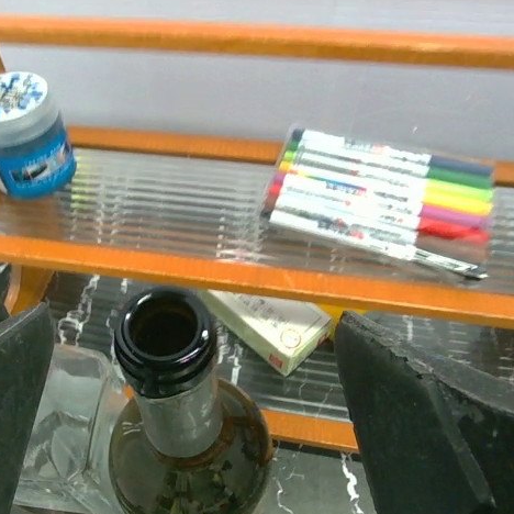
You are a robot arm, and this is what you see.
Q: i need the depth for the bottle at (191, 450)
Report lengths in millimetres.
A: 167
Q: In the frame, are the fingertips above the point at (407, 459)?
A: yes
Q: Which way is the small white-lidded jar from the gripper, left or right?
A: left
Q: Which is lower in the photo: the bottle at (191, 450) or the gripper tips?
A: the bottle at (191, 450)
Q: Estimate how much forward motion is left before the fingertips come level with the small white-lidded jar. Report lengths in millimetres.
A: 186
